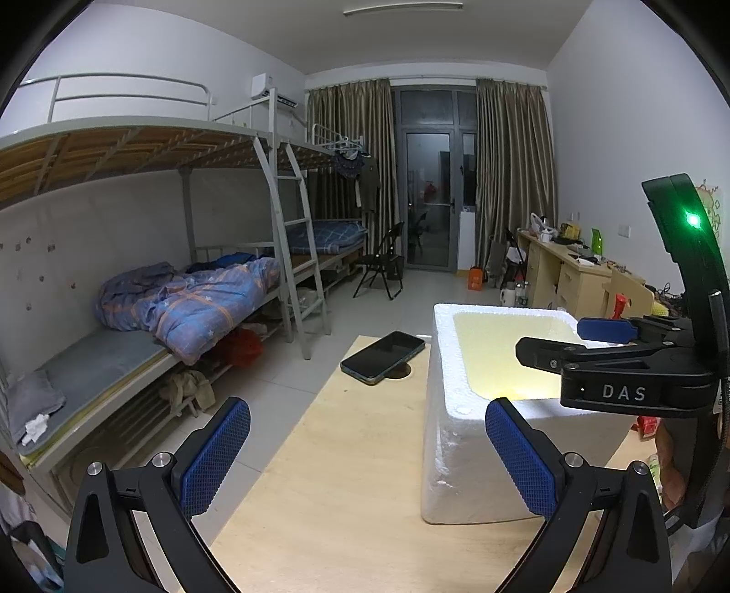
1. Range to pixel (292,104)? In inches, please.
around 108.4 inches
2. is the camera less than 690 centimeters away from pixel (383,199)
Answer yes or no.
yes
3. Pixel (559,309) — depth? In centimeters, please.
around 161.8 centimeters
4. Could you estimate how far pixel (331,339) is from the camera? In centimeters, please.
around 209.2 centimeters
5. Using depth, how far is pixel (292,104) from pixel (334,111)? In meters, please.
around 0.599 meters
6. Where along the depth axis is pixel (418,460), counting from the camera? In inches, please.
around 11.6 inches
